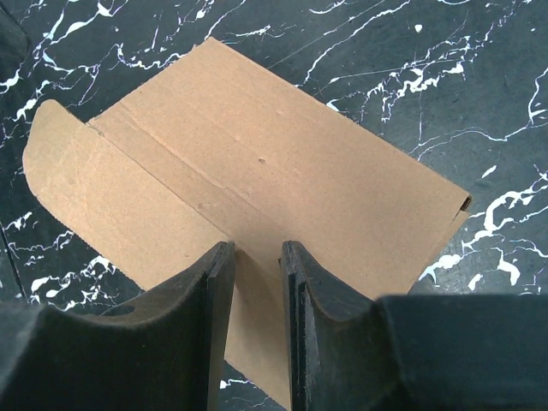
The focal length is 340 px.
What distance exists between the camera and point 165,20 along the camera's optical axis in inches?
10.74

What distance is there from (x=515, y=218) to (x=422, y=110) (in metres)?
0.087

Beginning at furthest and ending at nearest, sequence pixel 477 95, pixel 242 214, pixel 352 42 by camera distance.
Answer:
pixel 352 42 → pixel 477 95 → pixel 242 214

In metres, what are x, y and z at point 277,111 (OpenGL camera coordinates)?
(0.002, 0.052, -0.181)

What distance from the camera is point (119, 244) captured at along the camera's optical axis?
0.161 metres

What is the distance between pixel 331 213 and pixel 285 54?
14.3 centimetres

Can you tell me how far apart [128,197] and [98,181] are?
0.058ft

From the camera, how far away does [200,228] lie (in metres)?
0.155

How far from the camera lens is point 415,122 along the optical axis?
21.8cm

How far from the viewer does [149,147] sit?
0.165m

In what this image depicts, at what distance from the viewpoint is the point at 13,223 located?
334 millimetres

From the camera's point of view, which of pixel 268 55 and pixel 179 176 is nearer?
pixel 179 176

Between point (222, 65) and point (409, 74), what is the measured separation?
121mm

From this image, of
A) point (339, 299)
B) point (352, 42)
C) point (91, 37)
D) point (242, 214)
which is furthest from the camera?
point (91, 37)

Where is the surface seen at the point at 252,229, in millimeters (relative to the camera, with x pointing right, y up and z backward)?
(-10, -9, -155)

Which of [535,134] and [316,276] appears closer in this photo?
[316,276]

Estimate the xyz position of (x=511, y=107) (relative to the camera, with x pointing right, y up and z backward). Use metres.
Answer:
(0.143, 0.061, -0.202)

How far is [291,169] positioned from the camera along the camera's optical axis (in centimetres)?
16.8

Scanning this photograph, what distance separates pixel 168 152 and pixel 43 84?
0.798ft

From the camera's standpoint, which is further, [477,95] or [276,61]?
[276,61]

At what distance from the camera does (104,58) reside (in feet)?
0.961

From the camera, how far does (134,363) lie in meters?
0.050

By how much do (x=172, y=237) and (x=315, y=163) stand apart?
7.8cm
